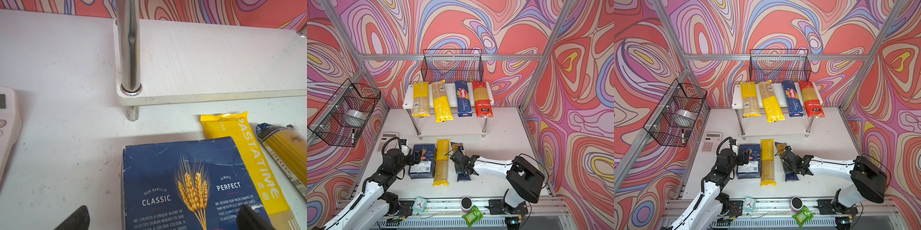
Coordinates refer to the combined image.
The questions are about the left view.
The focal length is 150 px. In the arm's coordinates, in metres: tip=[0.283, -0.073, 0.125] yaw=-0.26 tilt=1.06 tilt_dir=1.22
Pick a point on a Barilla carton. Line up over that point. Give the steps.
Barilla carton: pixel (178, 184)
Where the gripper would land: (152, 222)
Gap right in the image ≈ 0.026 m
Gap up in the image ≈ 0.032 m
Image right, in the arm's axes = (cos(yaw), sin(yaw)) = (cos(-0.26), sin(-0.26)) = (0.966, -0.257)
Image up, in the arm's axes = (-sin(yaw), cos(yaw)) = (0.257, 0.966)
Move = gap right · image right + gap up · image up = 0.026 · (0.966, -0.257) + 0.032 · (0.257, 0.966) = (0.033, 0.024) m
New position = tip + move = (0.283, -0.073) + (0.033, 0.024) = (0.316, -0.049) m
Length of the move = √(0.033² + 0.024²) = 0.041 m
Lined up before moving (within 0.02 m)? 0.041 ≥ 0.02, so no
